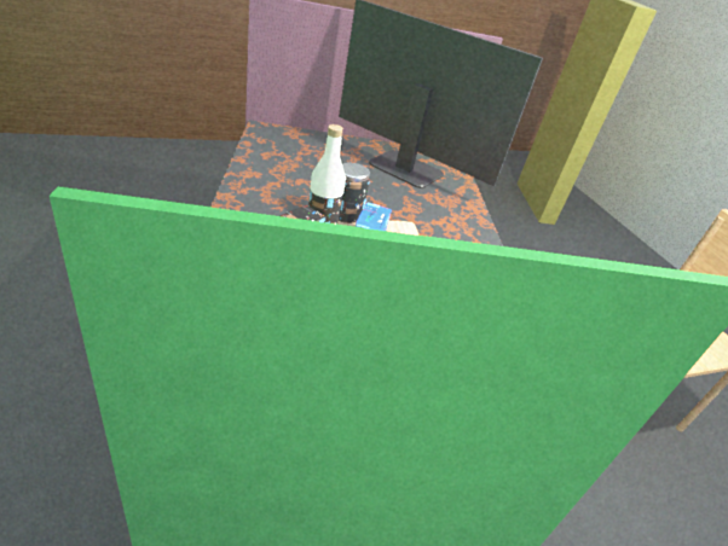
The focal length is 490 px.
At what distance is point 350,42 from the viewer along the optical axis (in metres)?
1.577

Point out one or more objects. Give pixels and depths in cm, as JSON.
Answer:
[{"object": "bottle", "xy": [328, 179], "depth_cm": 108.8}, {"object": "jar", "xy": [353, 192], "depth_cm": 126.3}, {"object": "monitor", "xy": [433, 94], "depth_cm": 148.6}]

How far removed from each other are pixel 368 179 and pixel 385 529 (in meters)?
0.805

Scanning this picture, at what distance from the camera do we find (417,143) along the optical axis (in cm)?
156.9

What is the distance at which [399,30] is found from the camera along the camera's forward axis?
146.3cm

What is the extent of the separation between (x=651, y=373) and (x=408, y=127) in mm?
1078

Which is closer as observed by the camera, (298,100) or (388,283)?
(388,283)

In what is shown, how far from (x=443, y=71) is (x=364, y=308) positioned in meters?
1.066

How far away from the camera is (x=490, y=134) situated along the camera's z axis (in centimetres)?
143.5

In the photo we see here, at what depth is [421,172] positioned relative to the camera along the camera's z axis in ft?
5.384

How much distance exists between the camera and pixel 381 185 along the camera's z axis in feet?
5.047

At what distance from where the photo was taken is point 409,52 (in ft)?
4.836

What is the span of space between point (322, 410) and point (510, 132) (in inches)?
39.99

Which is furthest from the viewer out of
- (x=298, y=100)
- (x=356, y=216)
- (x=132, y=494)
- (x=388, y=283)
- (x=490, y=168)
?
(x=298, y=100)

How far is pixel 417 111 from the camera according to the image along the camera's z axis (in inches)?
59.48

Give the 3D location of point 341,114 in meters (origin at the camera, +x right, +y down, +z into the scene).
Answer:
(-0.078, -0.554, 1.715)

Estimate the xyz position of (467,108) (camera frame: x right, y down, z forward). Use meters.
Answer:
(0.303, -0.483, 1.442)

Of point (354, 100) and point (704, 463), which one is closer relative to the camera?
point (354, 100)
